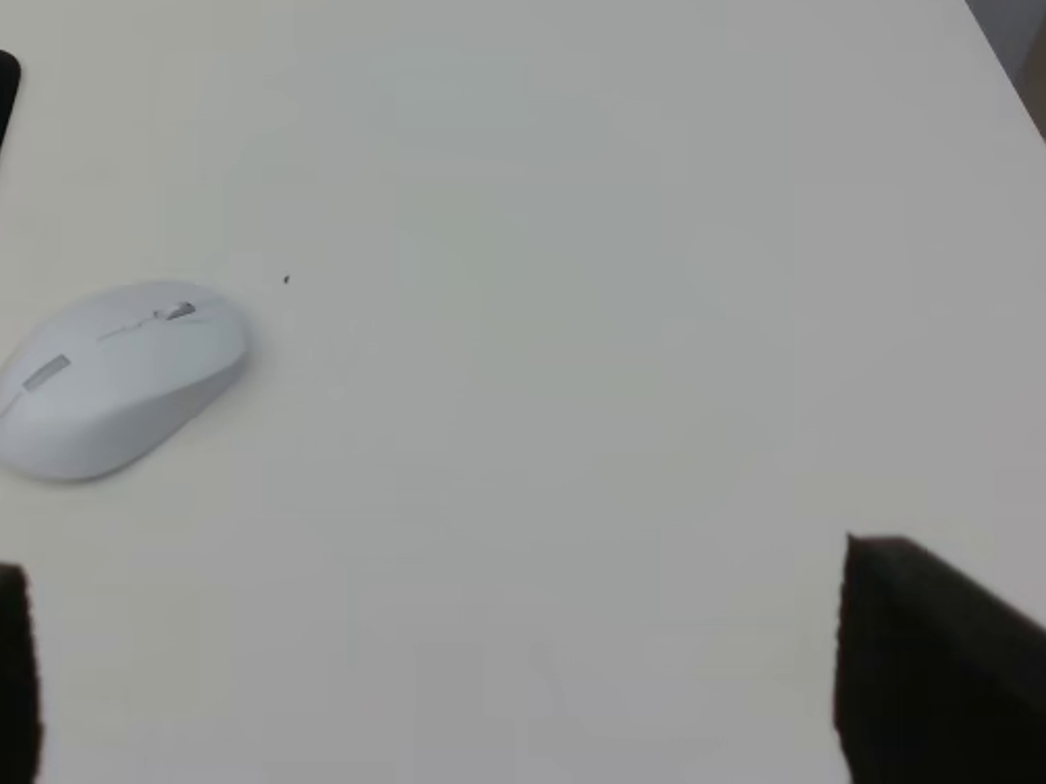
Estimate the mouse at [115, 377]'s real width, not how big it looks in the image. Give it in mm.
about 64 millimetres
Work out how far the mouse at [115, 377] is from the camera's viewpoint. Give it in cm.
about 45.1 centimetres
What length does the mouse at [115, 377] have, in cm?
about 9.8 centimetres
